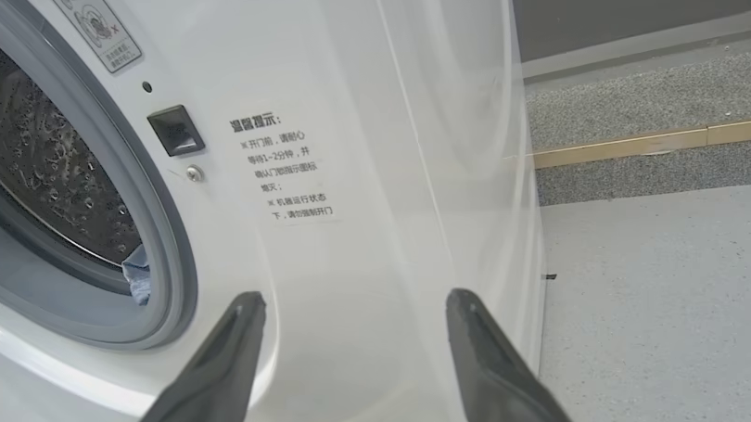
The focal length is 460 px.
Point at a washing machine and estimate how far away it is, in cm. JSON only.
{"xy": [196, 89], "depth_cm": 17.3}
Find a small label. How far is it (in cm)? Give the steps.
Position in the image: (278, 152)
Opposite edges: (267, 111), (304, 222)
Apparent size = √((304 − 267)² + (222 − 111)²) = 117 px
Physical size ≈ 4.9 cm
Depth = focal length × physical size / apparent size = 460 × 4.9 / 117 = 19.3 cm
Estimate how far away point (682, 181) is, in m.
0.754
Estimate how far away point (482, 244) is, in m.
0.320
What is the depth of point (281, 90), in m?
0.162
